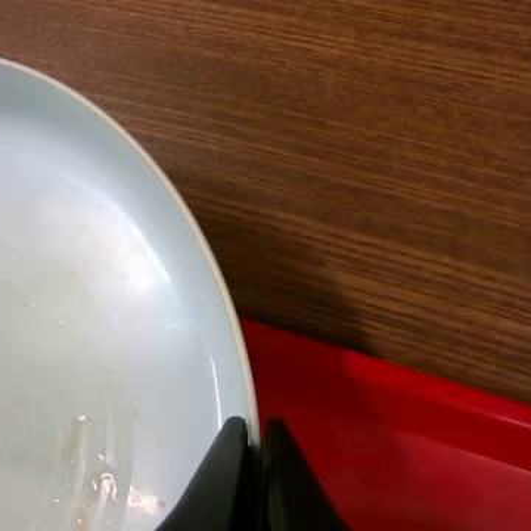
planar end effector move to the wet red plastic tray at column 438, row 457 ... Right by 4.7 centimetres / down by 2.4 centimetres
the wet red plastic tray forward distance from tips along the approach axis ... 1.8 centimetres
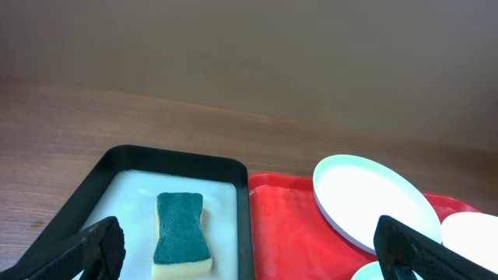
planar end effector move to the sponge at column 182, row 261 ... Left by 6.0 centimetres / down by 12.7 centimetres
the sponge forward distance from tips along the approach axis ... 8.5 centimetres
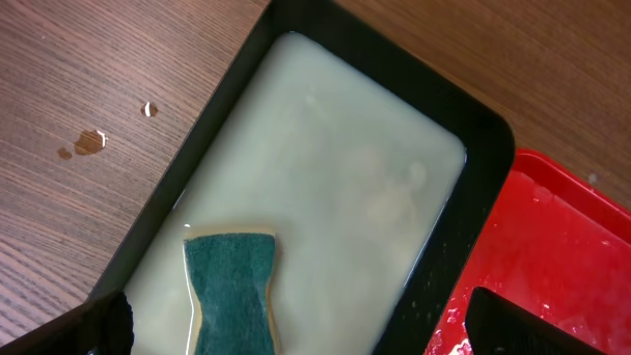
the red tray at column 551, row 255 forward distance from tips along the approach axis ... 14.8 centimetres
